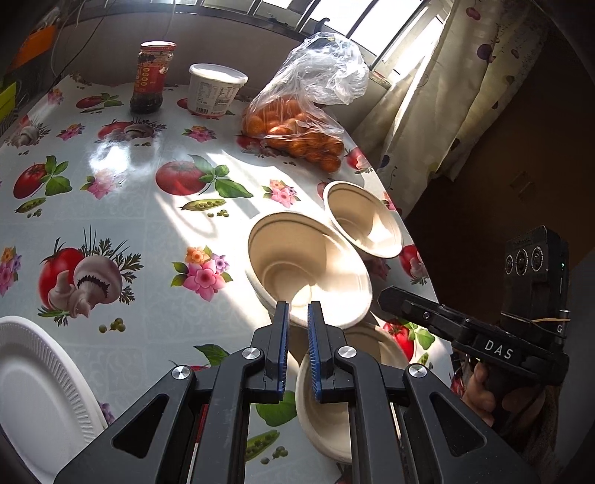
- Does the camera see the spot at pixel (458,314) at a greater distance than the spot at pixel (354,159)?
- no
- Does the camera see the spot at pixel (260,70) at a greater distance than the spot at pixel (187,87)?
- yes
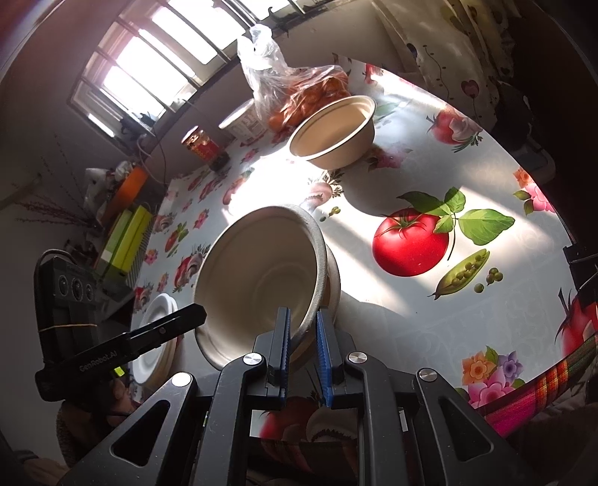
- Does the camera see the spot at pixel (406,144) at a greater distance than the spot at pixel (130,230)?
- no
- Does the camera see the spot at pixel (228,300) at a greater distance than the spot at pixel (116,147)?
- no
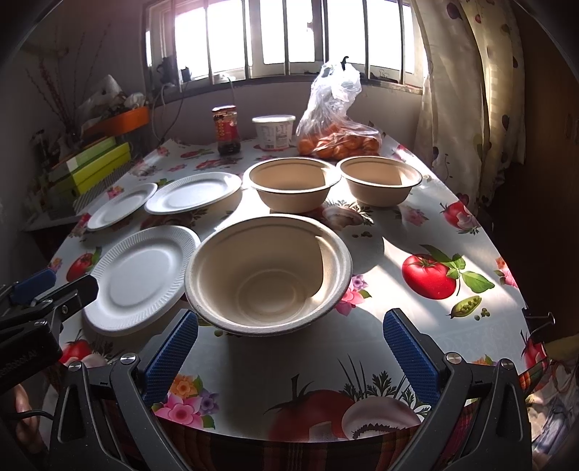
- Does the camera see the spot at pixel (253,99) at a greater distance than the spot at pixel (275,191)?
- yes
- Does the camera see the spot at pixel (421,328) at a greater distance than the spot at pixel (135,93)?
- no
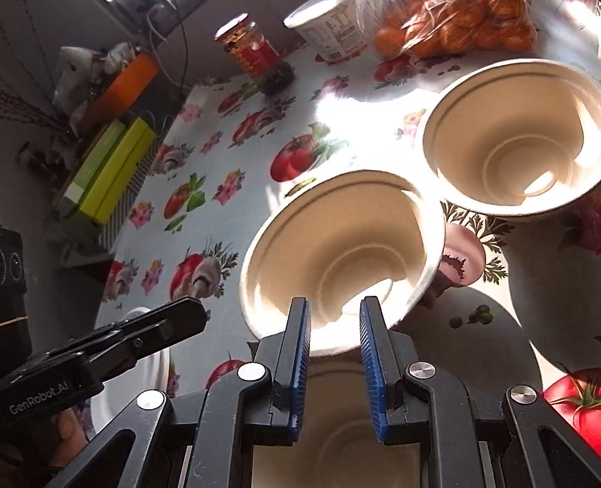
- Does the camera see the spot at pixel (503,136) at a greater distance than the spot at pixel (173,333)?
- yes
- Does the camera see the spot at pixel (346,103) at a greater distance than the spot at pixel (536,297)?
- yes
